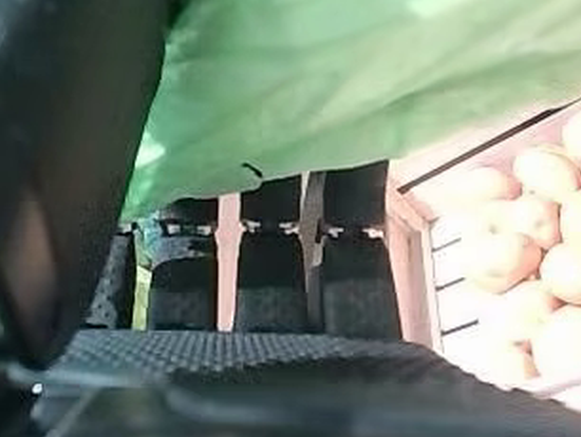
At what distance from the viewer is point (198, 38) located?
97 mm

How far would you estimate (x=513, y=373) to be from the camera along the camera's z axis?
0.547m

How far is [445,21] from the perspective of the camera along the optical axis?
0.324ft

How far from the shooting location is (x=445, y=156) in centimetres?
79.8

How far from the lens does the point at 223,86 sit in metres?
0.100

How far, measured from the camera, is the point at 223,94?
0.330 feet
